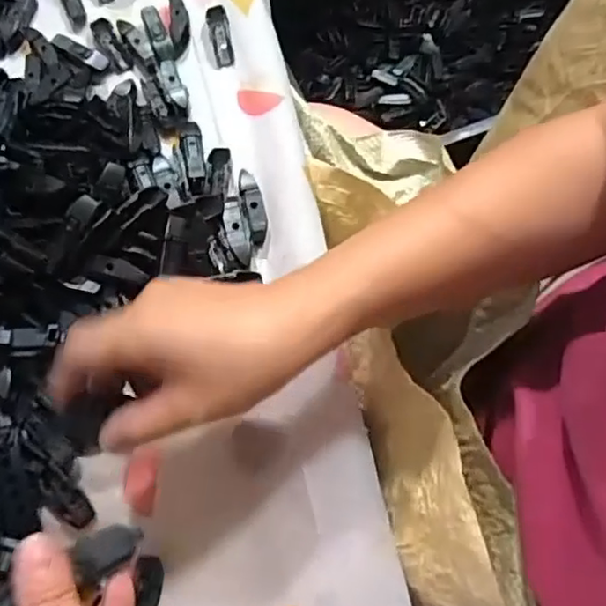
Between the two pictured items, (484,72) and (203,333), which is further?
(484,72)

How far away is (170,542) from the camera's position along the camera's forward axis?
36.9cm

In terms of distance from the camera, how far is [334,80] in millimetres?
887

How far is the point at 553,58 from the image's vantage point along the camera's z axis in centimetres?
53.1

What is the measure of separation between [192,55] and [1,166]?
18.2 centimetres

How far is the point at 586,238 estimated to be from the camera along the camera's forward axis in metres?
0.327

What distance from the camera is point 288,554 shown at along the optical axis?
1.161 feet

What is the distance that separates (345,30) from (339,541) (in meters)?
0.791

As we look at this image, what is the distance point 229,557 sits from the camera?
0.360 meters

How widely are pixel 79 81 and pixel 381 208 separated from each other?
25.4cm

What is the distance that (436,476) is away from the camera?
35.9 centimetres

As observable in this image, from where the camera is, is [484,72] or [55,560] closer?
[55,560]

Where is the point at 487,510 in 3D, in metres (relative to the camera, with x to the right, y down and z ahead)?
(0.096, 0.107, 0.363)

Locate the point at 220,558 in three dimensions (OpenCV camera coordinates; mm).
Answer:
(-47, 137, 360)

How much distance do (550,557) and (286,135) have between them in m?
0.289

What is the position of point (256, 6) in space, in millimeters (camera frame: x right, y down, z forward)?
(-37, -241, 471)

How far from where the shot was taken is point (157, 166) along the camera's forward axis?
16.56 inches

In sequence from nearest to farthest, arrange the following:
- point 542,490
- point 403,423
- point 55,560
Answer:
point 55,560 < point 542,490 < point 403,423

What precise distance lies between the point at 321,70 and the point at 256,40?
0.460 m

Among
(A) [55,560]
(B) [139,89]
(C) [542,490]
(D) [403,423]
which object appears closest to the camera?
(A) [55,560]

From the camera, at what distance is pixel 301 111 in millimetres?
523

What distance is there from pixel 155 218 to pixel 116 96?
4.19 inches

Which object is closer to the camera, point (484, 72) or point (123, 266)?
point (123, 266)
